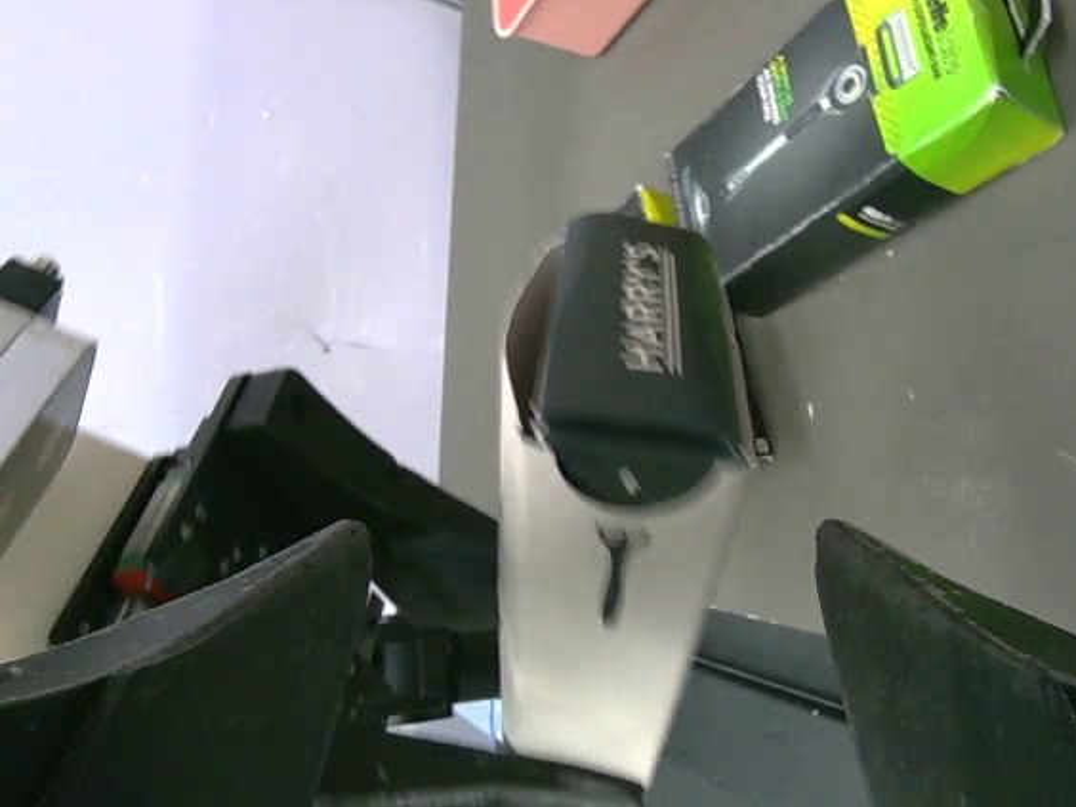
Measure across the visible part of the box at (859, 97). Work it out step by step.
Real size ~ 10.7 cm
Edge pixels: (813, 19), (928, 212)
Size in the image = sqrt((928 - 813)**2 + (212 - 19)**2) = 225 px
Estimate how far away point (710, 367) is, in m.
0.11
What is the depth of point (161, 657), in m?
0.08
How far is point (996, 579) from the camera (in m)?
0.32
